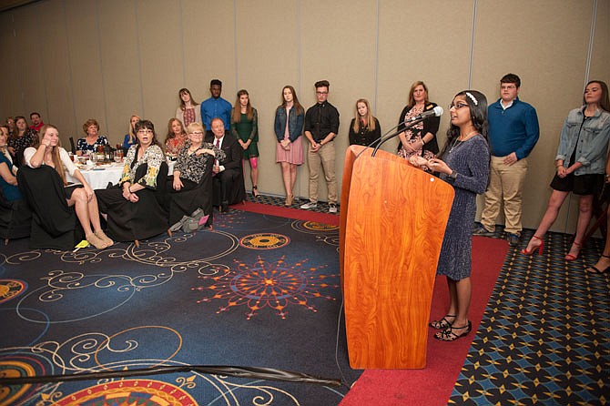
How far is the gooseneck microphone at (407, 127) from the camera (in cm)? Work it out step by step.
Edge pixels: (372, 147), (441, 107)
True span parallel to the image plane: about 40.0 cm
Span in pixels = sqrt((441 - 372)^2 + (147 - 107)^2) = 80 px
Focal length: about 410 px
Depth = focal length * true span / span in pixels = 410 * 40.0 / 80 = 205.0 cm
